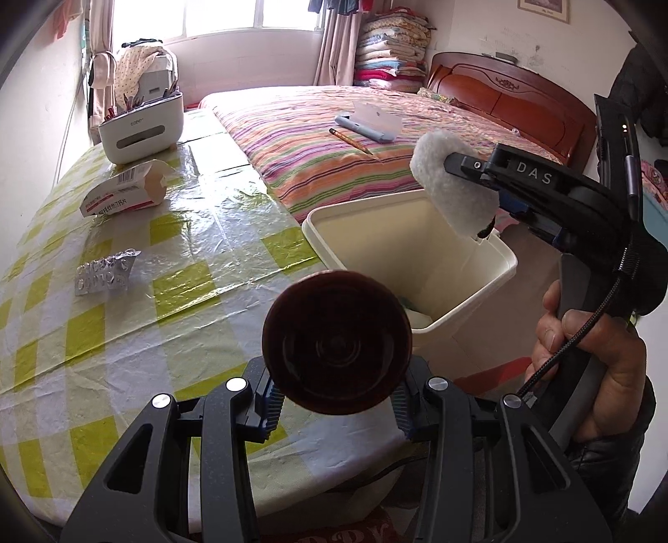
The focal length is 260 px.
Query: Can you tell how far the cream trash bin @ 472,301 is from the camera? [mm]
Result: The cream trash bin @ 472,301 is at a depth of 197 mm.
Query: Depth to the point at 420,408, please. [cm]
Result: From where the picture was taken, the point at 420,408 is about 7.1 cm away.
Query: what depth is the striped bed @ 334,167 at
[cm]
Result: The distance from the camera to the striped bed @ 334,167 is 38.7 cm.
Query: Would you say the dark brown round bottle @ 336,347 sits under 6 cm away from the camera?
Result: no
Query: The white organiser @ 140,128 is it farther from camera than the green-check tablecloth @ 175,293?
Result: yes
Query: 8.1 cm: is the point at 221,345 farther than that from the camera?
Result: yes
